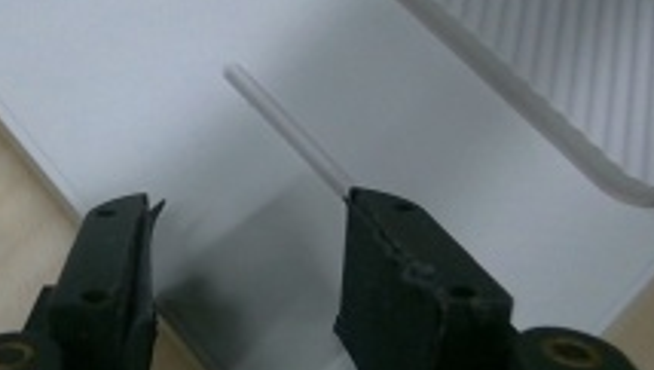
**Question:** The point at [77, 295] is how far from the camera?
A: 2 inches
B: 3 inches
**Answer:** B

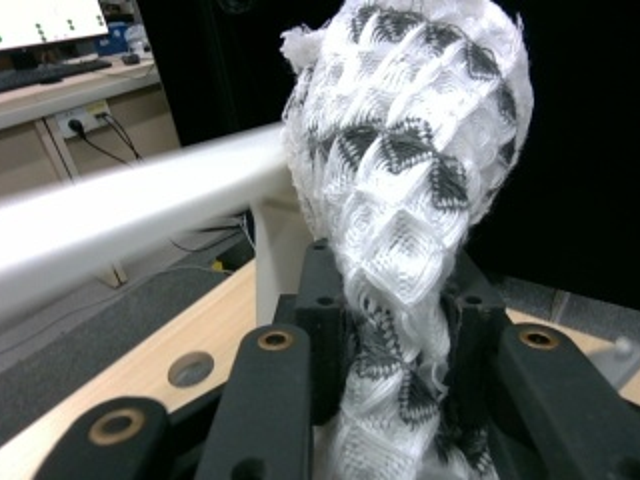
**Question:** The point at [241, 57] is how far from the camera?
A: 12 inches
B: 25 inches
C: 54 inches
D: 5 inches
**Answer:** C

